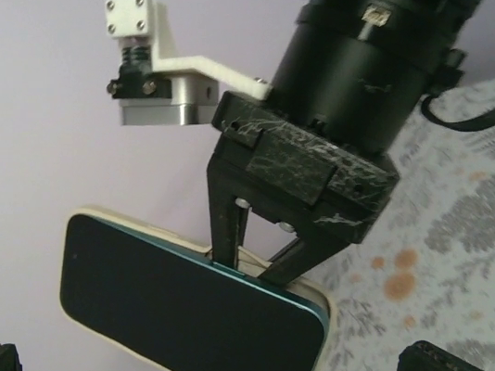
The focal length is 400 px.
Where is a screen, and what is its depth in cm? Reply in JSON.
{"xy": [196, 319], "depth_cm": 20.3}
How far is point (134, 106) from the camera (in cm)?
18.2
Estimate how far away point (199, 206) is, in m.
0.55
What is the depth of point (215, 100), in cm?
19.7
